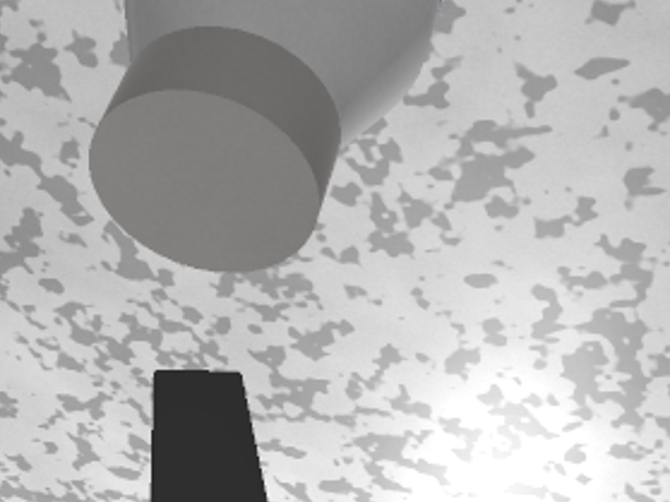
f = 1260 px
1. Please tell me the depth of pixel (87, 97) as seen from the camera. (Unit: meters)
0.314 m, roughly.
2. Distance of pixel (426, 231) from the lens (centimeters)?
I'd say 32.3 cm.
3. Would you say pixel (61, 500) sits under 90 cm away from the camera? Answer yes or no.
yes
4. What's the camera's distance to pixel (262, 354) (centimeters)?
Somewhere near 37.0 cm.
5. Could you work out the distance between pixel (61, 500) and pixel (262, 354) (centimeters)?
Around 13.1 cm.
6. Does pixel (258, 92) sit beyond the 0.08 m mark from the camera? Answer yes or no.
yes
